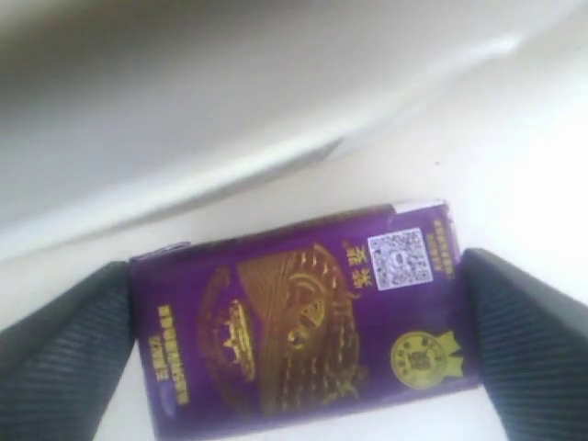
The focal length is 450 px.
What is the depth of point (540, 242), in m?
0.150
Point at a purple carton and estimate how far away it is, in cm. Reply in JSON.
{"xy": [337, 314], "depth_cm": 9.2}
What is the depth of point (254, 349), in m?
0.078
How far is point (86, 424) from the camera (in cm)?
9.4
